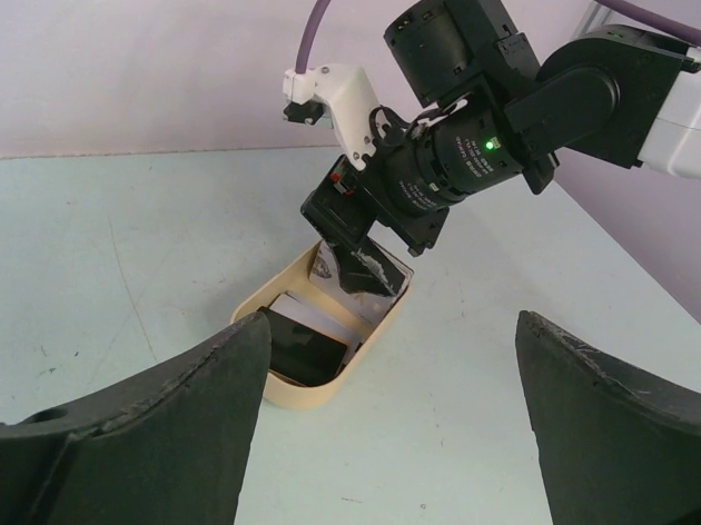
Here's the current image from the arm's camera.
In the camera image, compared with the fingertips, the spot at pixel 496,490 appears lower.
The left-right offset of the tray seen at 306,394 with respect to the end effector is 6.8 cm to the left.
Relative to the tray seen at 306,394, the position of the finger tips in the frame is higher.
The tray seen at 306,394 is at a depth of 36.7 cm.
